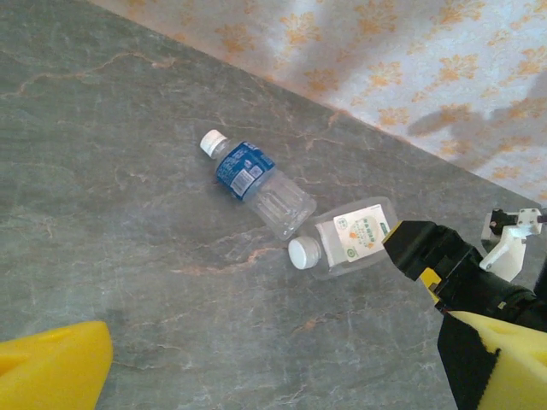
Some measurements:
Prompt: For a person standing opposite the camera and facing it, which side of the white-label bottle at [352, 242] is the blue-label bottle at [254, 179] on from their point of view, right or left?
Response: right

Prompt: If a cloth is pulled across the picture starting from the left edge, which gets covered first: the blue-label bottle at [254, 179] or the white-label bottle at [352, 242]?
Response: the blue-label bottle

